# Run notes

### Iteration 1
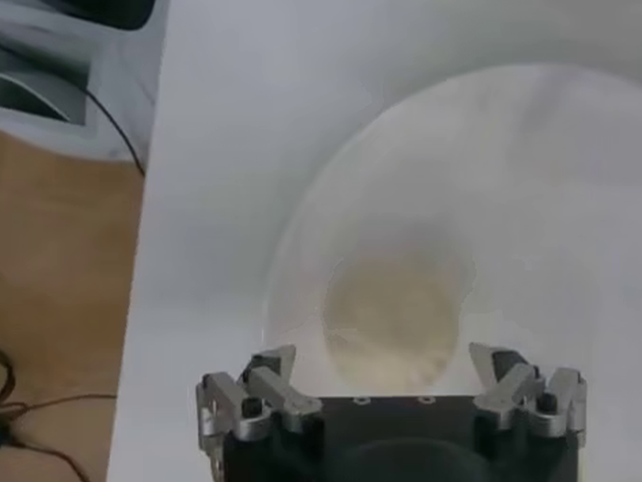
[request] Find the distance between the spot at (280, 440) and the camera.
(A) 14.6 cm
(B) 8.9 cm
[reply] (A)
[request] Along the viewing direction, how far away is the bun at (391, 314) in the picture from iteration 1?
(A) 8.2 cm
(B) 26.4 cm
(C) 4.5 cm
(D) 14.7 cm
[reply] (B)
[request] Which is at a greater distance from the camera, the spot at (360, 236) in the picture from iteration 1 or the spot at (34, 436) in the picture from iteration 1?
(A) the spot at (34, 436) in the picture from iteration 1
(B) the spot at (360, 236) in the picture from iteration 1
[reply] (A)

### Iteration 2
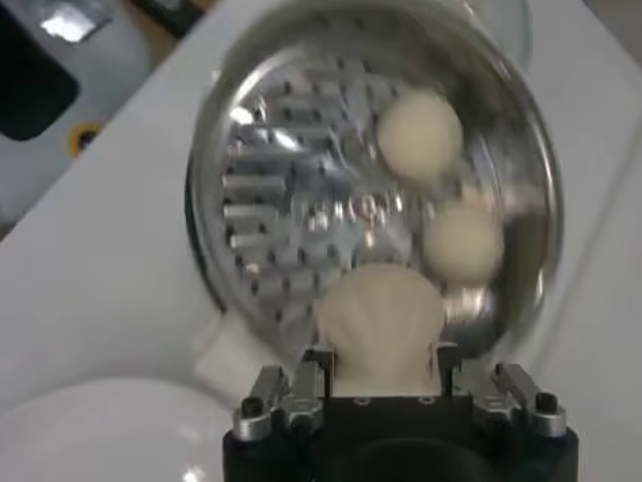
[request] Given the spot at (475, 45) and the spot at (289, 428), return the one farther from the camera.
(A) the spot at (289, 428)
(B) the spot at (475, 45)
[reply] (B)
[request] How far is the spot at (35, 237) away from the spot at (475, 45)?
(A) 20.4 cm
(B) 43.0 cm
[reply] (B)
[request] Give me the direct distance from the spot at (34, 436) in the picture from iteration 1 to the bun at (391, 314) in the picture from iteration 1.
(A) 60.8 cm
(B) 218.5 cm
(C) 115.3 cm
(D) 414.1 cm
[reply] (C)
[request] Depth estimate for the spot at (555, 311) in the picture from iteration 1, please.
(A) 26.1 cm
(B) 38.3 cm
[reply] (A)
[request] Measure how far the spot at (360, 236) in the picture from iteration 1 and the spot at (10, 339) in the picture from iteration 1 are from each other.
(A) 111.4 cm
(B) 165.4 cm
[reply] (A)
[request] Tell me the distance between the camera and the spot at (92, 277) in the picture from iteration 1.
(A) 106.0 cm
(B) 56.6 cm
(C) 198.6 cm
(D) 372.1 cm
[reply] (A)
